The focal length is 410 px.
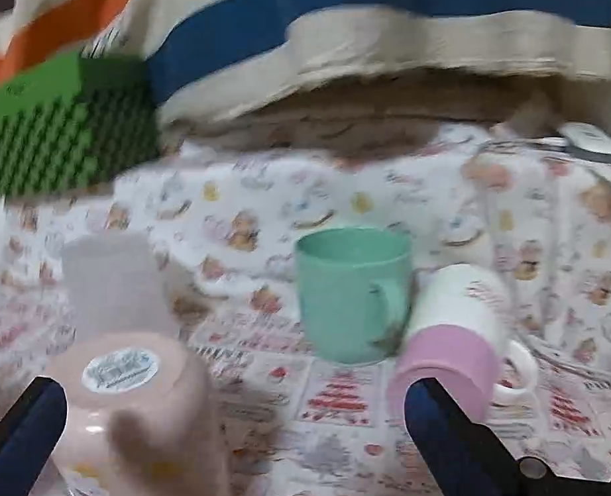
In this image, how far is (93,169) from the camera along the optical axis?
33.8 centimetres

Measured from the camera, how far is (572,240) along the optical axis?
0.30 metres

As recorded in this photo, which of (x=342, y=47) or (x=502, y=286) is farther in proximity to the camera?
(x=502, y=286)

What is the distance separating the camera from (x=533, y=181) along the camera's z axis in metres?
0.31

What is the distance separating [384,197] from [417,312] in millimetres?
109

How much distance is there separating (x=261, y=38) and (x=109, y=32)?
223mm

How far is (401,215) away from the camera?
333 mm

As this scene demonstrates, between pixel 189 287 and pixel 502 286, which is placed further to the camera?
pixel 189 287

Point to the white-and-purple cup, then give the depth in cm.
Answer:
[459,340], 21.4 cm

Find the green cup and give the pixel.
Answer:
(353, 293)

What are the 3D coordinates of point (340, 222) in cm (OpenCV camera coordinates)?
(3.0, -2.2, 34.7)

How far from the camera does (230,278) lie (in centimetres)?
37.7

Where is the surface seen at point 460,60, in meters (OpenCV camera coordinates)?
(0.147, -0.169, 0.325)

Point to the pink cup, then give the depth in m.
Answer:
[141,426], 0.128 m

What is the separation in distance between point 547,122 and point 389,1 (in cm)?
24.7

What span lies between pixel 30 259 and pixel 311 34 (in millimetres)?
402

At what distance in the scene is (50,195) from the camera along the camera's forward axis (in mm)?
376

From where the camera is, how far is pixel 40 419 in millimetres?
74

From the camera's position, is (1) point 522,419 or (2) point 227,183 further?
(2) point 227,183

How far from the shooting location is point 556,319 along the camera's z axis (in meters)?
0.32
